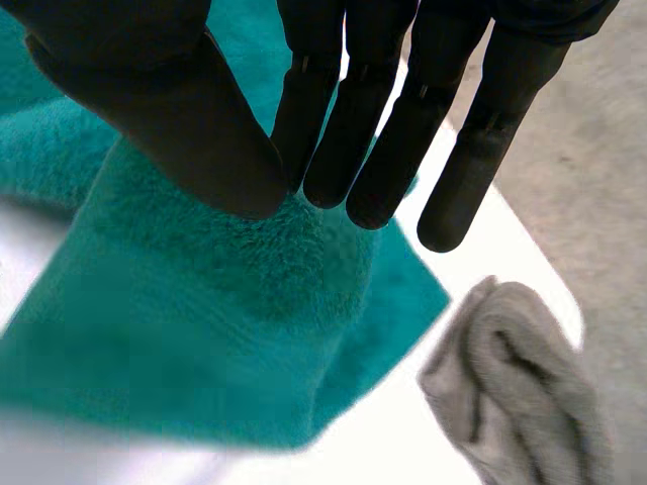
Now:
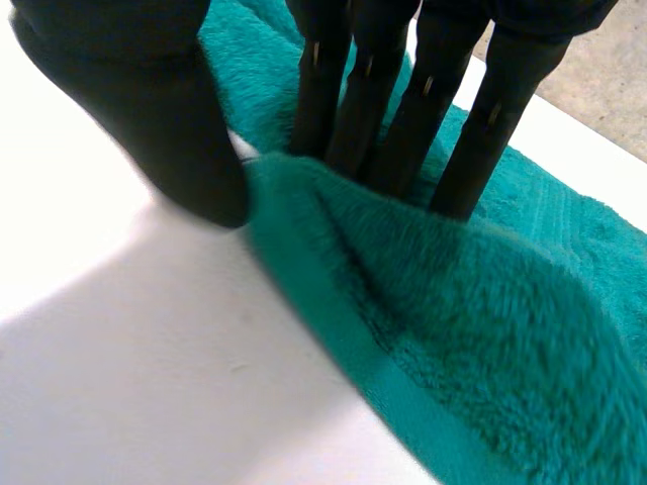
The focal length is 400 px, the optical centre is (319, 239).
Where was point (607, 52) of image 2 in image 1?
[523, 134]
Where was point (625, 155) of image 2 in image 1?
[510, 218]
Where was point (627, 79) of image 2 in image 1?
[531, 161]
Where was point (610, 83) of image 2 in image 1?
[519, 159]
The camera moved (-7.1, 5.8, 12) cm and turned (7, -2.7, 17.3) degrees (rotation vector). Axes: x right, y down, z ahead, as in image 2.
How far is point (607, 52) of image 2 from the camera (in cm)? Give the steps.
Match in image 1: (523, 134)
Lens distortion: small
Corrected for the turn = (523, 134) rotated by (-7, 2.7, -17.3) degrees = (507, 125)
Shift in x = 507 − 607 = -100 px
Pixels from centre = 507 − 319 = 188 px
Depth = (focal length × move right − pixels from centre × move ahead) / shift = (400 × (-7.1) − 188 × 12) / (-100) = (-2840 − 2256) / (-100) = -5096 / (-100) = 51.0 cm
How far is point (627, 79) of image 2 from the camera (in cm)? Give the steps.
Match in image 1: (531, 161)
Lens distortion: small
Corrected for the turn = (531, 161) rotated by (-7, 2.7, -17.3) degrees = (524, 147)
Shift in x = 524 − 627 = -103 px
Pixels from centre = 524 − 319 = 205 px
Depth = (focal length × move right − pixels from centre × move ahead) / shift = (400 × (-7.1) − 205 × 12) / (-103) = (-2840 − 2460) / (-103) = -5300 / (-103) = 51.5 cm
